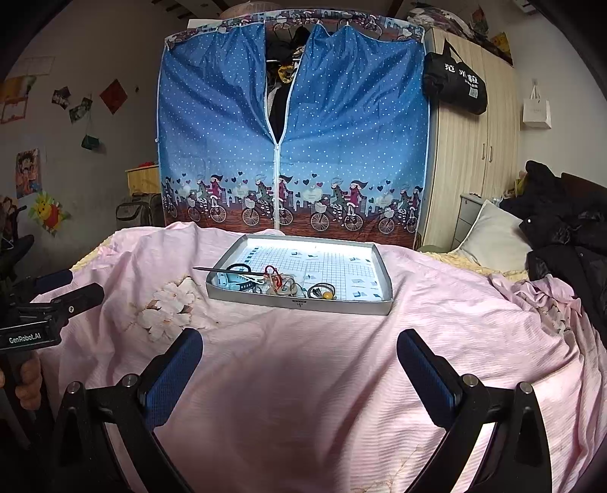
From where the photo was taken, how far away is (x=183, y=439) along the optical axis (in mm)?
168

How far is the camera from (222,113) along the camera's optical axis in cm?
99.8

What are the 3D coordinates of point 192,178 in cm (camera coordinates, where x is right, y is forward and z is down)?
(-61.0, 115.8, -48.4)

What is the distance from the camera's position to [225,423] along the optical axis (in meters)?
0.20

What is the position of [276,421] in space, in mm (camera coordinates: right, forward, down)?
(-25, 211, 171)

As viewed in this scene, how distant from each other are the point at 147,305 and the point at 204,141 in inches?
41.10

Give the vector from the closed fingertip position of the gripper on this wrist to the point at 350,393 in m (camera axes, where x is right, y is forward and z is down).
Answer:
(0.061, 0.120, 0.120)

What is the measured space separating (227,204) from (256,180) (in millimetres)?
215

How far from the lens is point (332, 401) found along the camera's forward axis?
23.9 cm

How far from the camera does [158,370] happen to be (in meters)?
0.07

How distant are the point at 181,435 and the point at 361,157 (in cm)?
116.8

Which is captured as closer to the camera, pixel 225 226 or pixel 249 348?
pixel 249 348

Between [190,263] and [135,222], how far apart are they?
109.3 centimetres

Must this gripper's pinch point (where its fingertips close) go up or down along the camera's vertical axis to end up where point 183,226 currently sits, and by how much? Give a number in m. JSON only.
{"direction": "up", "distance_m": 0.162}

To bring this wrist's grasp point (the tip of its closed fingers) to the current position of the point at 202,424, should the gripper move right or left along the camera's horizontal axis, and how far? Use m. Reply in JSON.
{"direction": "left", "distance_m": 0.106}

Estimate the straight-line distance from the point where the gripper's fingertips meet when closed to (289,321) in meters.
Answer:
0.26

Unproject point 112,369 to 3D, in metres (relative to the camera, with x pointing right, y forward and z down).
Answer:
(-0.244, 0.207, 0.138)

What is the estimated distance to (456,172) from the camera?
1.03 meters

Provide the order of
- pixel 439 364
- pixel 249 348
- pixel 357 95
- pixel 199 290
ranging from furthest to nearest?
1. pixel 357 95
2. pixel 199 290
3. pixel 249 348
4. pixel 439 364

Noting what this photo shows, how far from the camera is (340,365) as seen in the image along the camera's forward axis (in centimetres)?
29.7

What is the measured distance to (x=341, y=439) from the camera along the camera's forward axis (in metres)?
0.19

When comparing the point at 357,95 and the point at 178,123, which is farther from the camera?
the point at 178,123

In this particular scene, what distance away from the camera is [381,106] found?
0.90 meters

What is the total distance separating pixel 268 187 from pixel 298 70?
644mm

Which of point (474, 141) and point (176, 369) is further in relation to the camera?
point (474, 141)

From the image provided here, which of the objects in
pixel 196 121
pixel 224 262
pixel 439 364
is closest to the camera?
pixel 439 364

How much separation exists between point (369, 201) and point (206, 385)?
108.7cm
